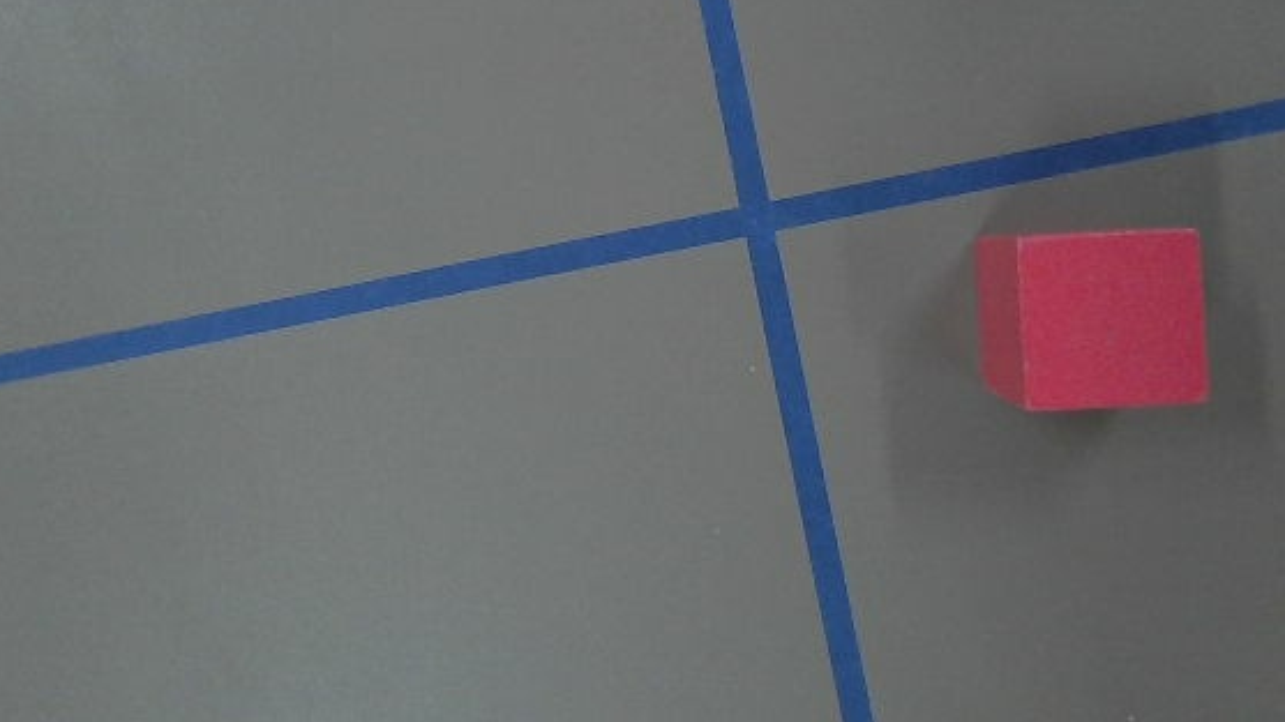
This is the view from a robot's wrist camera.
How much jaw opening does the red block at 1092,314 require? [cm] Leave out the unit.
6.3
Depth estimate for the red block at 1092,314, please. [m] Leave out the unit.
0.303
